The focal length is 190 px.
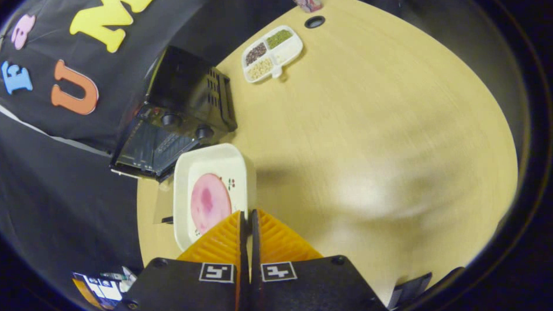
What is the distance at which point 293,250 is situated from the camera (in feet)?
0.306

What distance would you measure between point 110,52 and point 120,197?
100.7cm

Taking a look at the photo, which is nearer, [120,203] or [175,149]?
[175,149]

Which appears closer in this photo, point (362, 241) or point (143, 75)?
point (362, 241)

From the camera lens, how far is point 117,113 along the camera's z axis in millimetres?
640

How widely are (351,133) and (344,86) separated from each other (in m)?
0.089

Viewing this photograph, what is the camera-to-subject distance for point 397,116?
0.205 meters

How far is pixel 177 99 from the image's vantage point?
275mm

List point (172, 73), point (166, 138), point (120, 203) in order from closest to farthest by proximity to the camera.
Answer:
point (172, 73) → point (166, 138) → point (120, 203)

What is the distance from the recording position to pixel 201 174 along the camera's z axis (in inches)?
7.82

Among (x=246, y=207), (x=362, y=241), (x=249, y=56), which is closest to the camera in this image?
(x=246, y=207)

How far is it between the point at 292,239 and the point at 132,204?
1306mm

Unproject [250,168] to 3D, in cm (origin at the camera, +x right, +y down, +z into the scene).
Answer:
(-2.1, 1.3, 15.6)

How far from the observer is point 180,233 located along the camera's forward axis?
19.6 centimetres

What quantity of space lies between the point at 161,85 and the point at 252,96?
193mm

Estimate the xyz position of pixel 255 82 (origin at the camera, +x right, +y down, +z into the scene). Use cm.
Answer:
(-4.4, -18.5, 39.4)

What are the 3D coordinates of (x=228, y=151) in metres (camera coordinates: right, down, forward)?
(-0.043, -0.004, 0.167)

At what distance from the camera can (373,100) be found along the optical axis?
0.755 feet

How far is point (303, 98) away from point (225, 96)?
0.197 metres

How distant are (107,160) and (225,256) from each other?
1271mm

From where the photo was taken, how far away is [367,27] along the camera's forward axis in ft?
0.804

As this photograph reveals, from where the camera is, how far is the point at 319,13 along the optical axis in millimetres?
324

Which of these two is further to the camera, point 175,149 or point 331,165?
point 175,149
